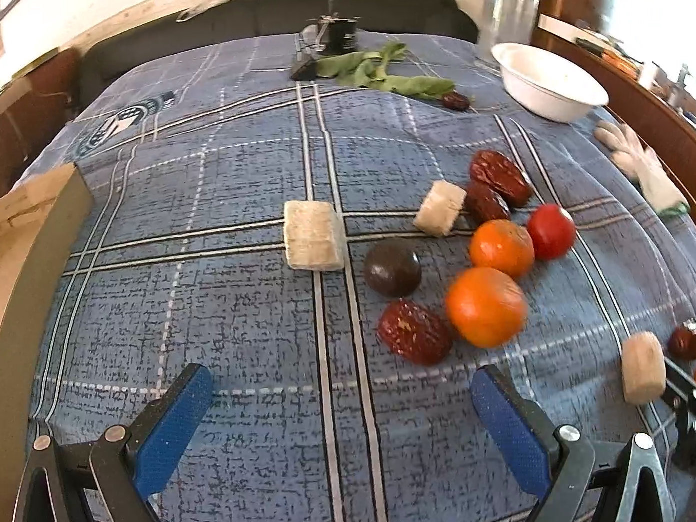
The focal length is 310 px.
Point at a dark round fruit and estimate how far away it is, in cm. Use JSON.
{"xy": [393, 271], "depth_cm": 12.4}
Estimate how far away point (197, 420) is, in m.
0.092
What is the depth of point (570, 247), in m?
0.132
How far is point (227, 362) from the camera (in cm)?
11.6
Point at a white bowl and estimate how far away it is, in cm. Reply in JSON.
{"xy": [554, 77], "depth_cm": 26.9}
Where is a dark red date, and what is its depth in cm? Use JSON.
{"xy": [412, 332], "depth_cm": 10.8}
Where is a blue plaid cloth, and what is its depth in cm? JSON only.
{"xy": [337, 462], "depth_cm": 9.4}
